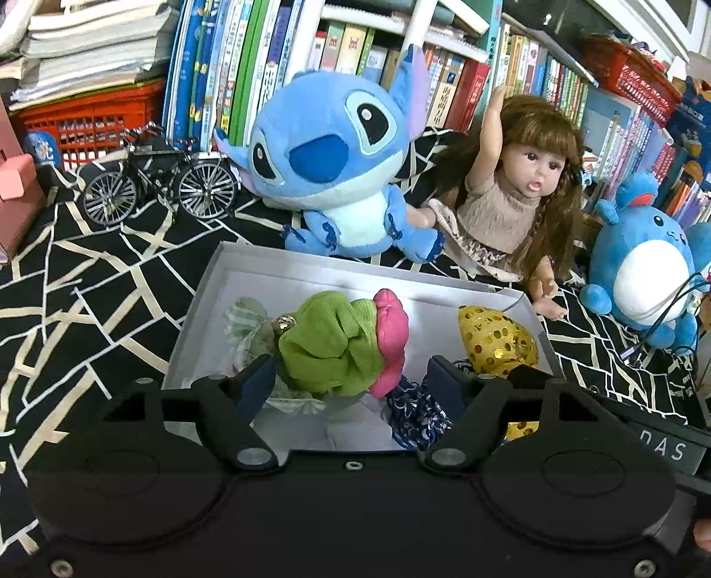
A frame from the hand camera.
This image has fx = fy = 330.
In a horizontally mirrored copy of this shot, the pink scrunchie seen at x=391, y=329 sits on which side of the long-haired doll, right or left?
Right
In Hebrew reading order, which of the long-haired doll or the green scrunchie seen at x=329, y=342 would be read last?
The green scrunchie
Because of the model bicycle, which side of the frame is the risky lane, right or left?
Left
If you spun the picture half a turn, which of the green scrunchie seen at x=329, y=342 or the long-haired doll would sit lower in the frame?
The long-haired doll
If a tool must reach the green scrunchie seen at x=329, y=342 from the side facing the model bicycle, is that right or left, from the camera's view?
Left
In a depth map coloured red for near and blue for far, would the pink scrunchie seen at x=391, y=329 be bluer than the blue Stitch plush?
No
